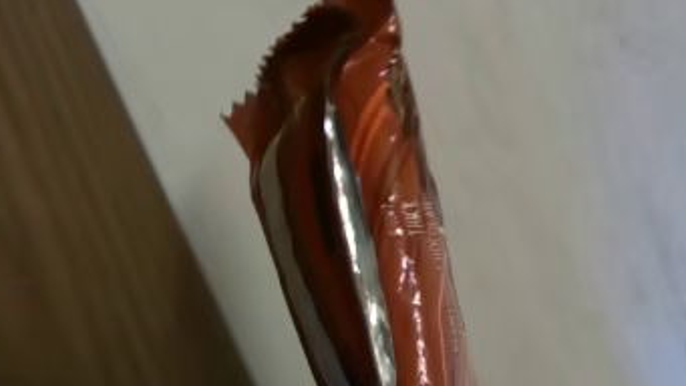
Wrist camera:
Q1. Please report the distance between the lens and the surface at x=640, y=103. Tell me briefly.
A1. 0.167 meters, roughly.

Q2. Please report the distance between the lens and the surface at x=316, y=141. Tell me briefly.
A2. 0.082 meters, roughly.

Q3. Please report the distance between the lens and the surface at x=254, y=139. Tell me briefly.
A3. 0.095 meters, roughly.

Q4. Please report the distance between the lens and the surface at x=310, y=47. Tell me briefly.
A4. 0.087 meters, roughly.

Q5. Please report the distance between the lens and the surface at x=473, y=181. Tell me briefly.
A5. 0.180 meters, roughly.

